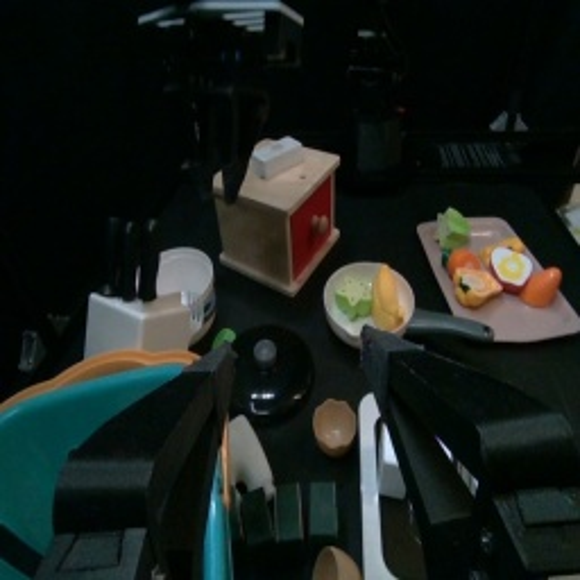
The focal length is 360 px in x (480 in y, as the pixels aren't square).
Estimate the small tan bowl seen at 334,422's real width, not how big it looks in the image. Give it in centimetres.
~4.2 cm
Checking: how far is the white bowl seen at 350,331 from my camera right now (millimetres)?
~424 mm
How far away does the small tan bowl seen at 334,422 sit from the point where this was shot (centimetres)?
~35.9 cm
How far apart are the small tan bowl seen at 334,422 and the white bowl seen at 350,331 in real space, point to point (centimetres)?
~9.5 cm
